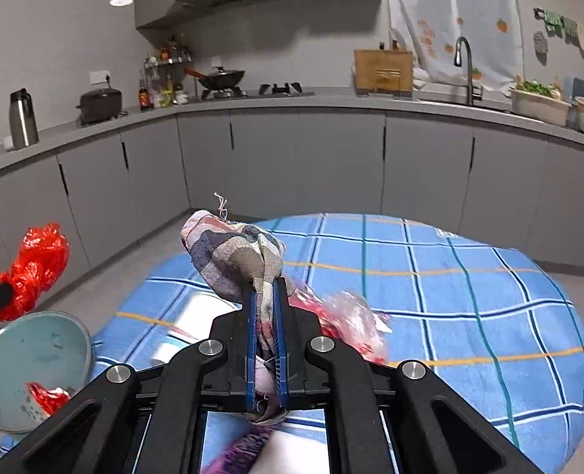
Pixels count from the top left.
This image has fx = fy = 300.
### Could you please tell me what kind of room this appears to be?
A kitchen

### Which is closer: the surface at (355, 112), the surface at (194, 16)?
the surface at (355, 112)

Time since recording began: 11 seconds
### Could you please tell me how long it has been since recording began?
11 seconds

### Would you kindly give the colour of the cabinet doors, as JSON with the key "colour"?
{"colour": "grey"}

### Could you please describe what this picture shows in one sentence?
A black gripper holds a checked cloth above a table with a blue and white checked covering, with plastic-wrapped items and a bowl nearby and kitchen counters behind.

